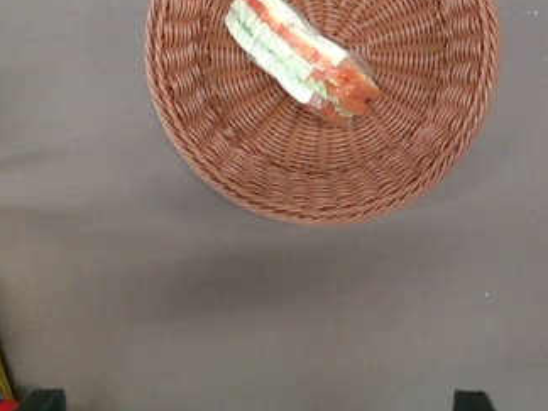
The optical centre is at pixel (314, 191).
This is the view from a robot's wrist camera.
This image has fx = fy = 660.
Input: Give me the signed offset of the sandwich from the camera along each of the axes x right, y down, z forward, in meters.
Output: (-0.009, -0.104, 0.492)
